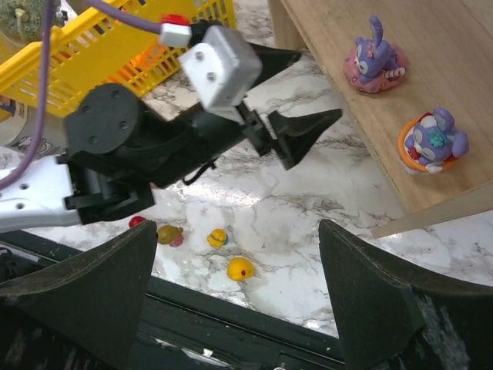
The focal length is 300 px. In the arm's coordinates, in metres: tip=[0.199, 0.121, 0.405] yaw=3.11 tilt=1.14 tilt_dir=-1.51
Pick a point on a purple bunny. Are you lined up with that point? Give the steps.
Purple bunny: pixel (435, 140)
Where the gripper would land if lowered straight down: (291, 254)
Error right in the picture ≈ 0.138 m
Error up in the picture ≈ 0.074 m
Picture right, in the arm's axes = (cos(yaw), sin(yaw)) = (cos(3.11), sin(3.11)) = (-1.000, 0.032)
Picture up, in the arm's axes = (-sin(yaw), cos(yaw)) = (-0.032, -1.000)
Move = error right × picture right + error up × picture up = 0.138 × (-1.000, 0.032) + 0.074 × (-0.032, -1.000) = (-0.140, -0.070) m
Target = tip + move = (0.199, 0.121) + (-0.140, -0.070) = (0.059, 0.051) m
Length of the move = √((-0.140)² + (-0.070)²) = 0.157 m
Lined up (within 0.02 m)? 0.157 ≥ 0.02, so no
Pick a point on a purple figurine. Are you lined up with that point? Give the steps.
Purple figurine: pixel (375, 65)
Where the gripper would land if lowered straight down: (291, 254)
Error right in the picture ≈ 0.107 m
Error up in the picture ≈ 0.165 m
Picture right, in the arm's axes = (cos(yaw), sin(yaw)) = (cos(3.11), sin(3.11)) = (-1.000, 0.032)
Picture up, in the arm's axes = (-sin(yaw), cos(yaw)) = (-0.032, -1.000)
Move = error right × picture right + error up × picture up = 0.107 × (-1.000, 0.032) + 0.165 × (-0.032, -1.000) = (-0.112, -0.162) m
Target = tip + move = (0.199, 0.121) + (-0.112, -0.162) = (0.087, -0.041) m
Length of the move = √((-0.112)² + (-0.162)²) = 0.197 m
Lined up (within 0.02 m)? 0.197 ≥ 0.02, so no
